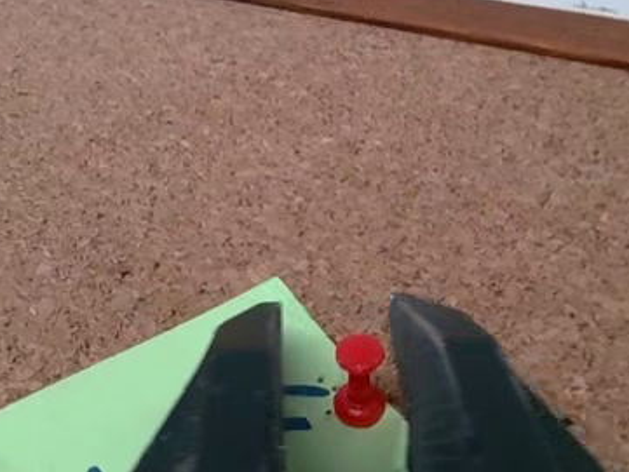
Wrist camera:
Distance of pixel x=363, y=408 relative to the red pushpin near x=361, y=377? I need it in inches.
roughly 0.3 in
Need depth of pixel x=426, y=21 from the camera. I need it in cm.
roughly 17.7 cm
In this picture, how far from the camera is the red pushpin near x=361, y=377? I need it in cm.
roughly 9.4 cm
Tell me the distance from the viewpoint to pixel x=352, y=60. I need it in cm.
roughly 16.9 cm
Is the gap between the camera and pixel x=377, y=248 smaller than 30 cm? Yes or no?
yes
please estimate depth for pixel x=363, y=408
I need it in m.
roughly 0.099 m
